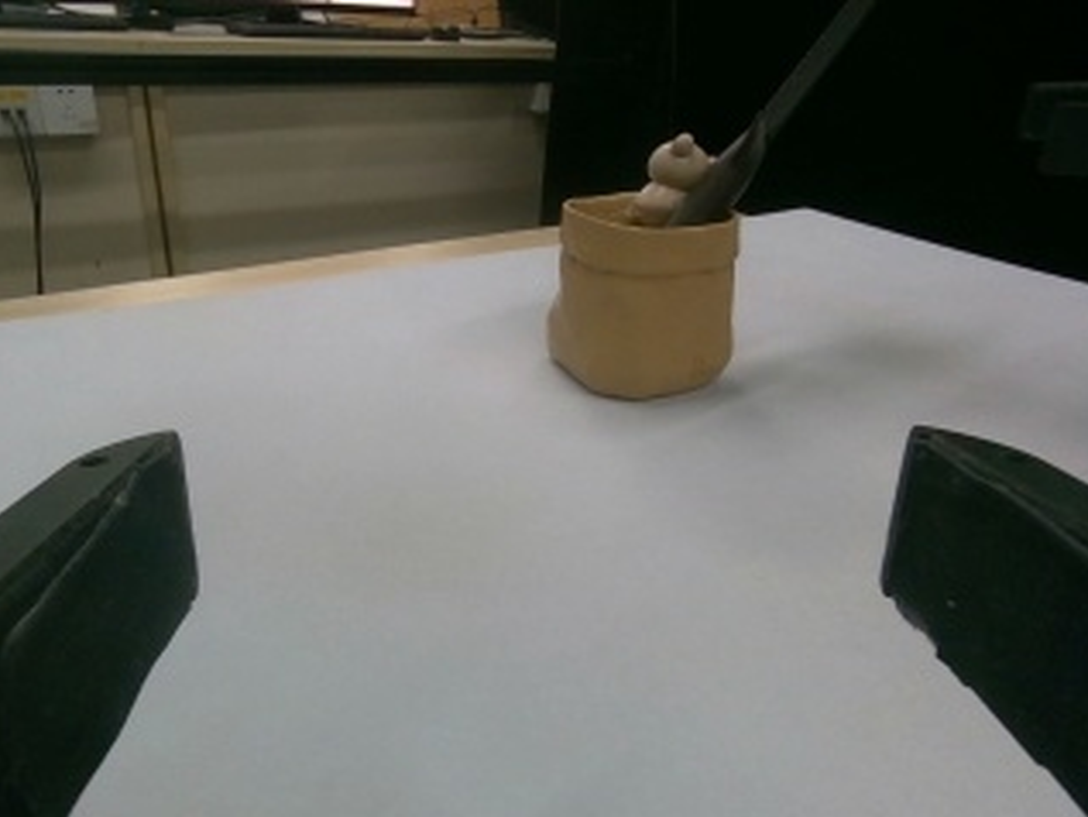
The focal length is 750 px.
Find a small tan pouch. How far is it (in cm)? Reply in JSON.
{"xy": [646, 279], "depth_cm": 30.3}
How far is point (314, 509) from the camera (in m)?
0.253
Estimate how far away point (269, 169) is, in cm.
150.3
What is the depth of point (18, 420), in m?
0.293
